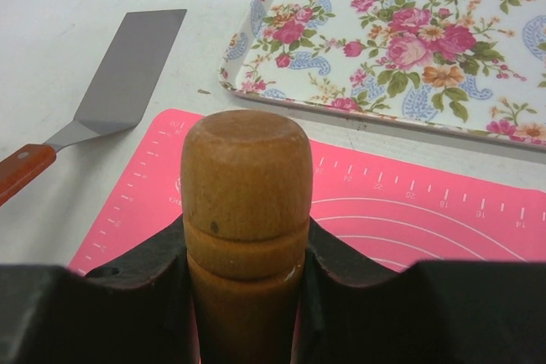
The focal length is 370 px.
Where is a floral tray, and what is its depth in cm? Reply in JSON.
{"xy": [460, 47], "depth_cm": 25.2}
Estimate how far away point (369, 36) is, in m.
0.276
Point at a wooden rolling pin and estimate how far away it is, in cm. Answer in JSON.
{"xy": [245, 166], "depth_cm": 6.4}
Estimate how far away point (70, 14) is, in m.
0.401
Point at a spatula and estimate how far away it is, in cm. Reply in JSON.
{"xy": [117, 97], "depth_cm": 32.0}
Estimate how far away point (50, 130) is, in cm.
32.4
